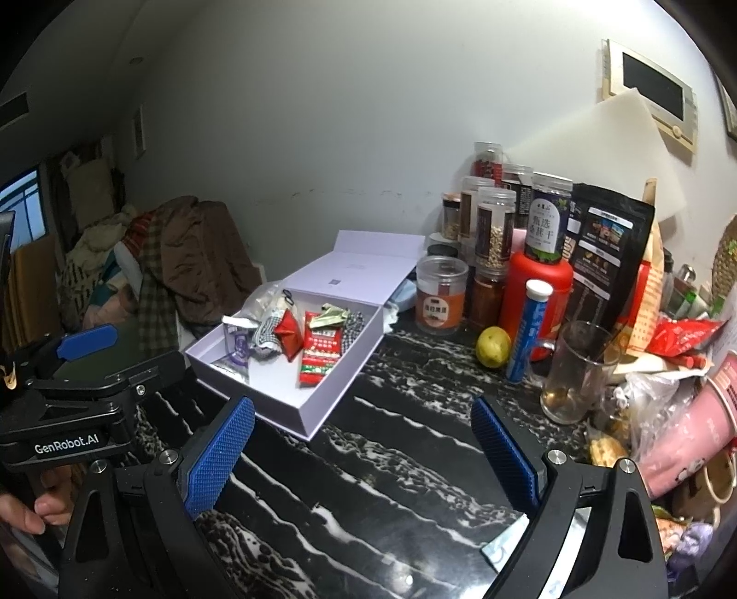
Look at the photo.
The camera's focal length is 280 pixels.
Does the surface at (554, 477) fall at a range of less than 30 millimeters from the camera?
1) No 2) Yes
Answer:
1
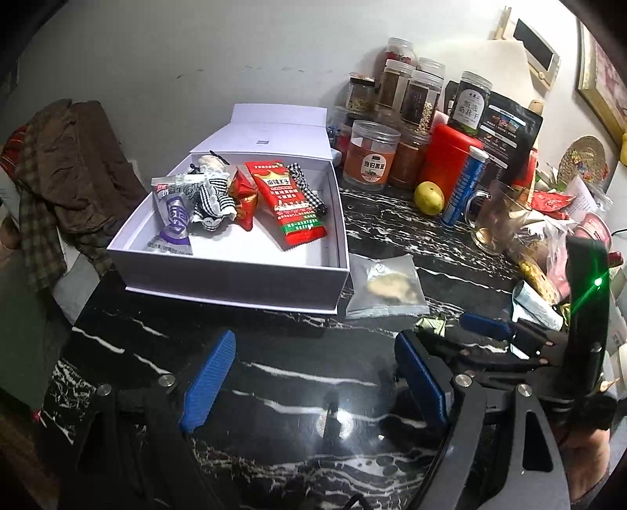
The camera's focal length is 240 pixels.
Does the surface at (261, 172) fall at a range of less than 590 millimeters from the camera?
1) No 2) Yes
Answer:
2
